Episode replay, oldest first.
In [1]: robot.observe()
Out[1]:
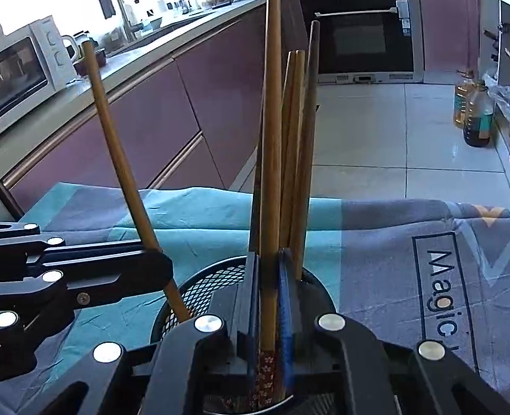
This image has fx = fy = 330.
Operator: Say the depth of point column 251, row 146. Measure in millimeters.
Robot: 1593
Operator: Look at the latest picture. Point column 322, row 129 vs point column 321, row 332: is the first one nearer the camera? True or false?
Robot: False
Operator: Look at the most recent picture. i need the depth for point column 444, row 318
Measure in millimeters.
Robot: 194
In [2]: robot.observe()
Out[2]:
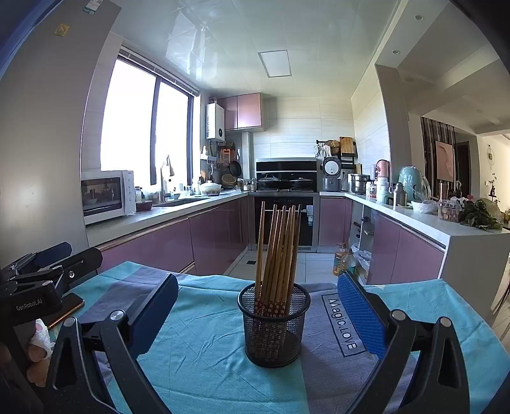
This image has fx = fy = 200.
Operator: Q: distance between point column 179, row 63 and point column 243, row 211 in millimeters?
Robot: 1885
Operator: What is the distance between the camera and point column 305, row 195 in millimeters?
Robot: 2304
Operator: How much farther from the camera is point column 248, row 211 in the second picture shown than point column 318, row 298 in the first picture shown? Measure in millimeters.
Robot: 2404
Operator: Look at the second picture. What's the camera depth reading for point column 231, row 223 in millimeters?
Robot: 1960
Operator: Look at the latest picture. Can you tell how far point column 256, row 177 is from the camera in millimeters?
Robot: 2848
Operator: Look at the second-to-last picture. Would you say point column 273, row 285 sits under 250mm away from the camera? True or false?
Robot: True
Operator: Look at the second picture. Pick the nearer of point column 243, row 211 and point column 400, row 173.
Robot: point column 400, row 173
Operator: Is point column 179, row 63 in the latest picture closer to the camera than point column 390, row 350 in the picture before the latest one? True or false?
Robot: False
